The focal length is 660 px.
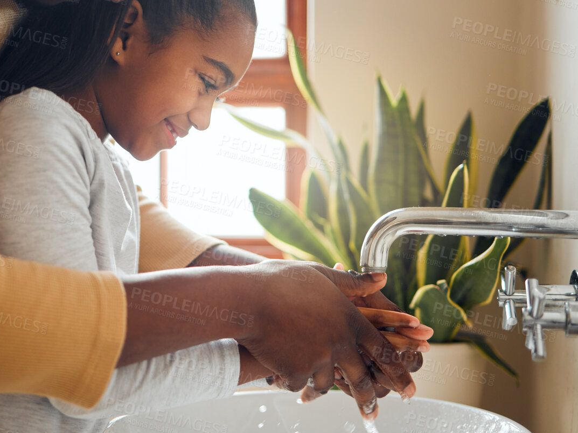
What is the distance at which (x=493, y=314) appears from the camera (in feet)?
4.26

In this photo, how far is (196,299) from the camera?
18.4 inches

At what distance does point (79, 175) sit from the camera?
0.53 metres

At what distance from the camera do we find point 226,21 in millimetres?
710

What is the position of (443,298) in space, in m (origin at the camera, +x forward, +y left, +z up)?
(1.04, -0.23, -0.13)

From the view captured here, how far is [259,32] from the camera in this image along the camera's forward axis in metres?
1.62

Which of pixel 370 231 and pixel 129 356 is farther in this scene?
pixel 370 231

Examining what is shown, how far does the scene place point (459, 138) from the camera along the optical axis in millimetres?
1249

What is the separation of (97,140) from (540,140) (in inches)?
30.1

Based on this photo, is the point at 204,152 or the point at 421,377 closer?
the point at 421,377

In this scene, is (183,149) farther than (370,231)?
Yes

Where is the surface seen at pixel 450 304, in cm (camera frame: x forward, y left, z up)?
(104, -24, -13)

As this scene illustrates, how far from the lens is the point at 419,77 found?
1407 millimetres

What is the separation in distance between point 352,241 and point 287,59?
1.98 feet

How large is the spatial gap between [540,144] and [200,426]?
2.46ft

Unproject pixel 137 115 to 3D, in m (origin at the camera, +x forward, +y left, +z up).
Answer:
(0.70, 0.16, 0.11)

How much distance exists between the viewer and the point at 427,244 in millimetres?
1113

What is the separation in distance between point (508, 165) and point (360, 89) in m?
0.40

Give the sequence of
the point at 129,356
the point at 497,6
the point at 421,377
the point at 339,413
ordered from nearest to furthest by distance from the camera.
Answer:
the point at 129,356
the point at 339,413
the point at 421,377
the point at 497,6

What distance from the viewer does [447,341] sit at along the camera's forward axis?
42.8 inches

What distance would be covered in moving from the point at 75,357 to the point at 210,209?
1.13 meters

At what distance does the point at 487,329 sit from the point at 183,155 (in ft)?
2.69

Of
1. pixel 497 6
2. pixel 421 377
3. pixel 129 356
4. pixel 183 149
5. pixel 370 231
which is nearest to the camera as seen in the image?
pixel 129 356
